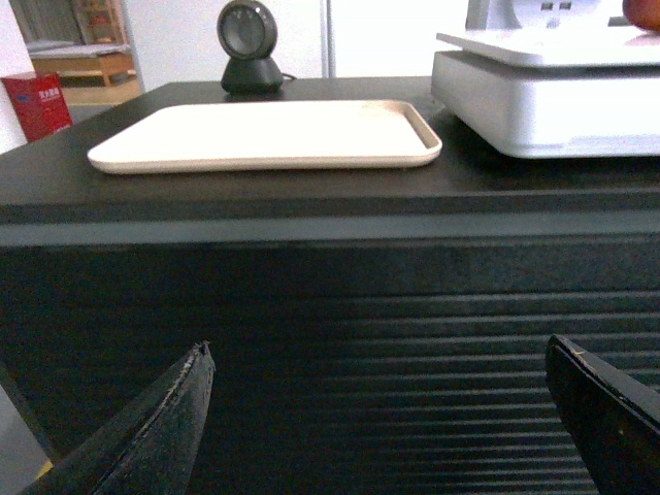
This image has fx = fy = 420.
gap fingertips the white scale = 10.6 inches
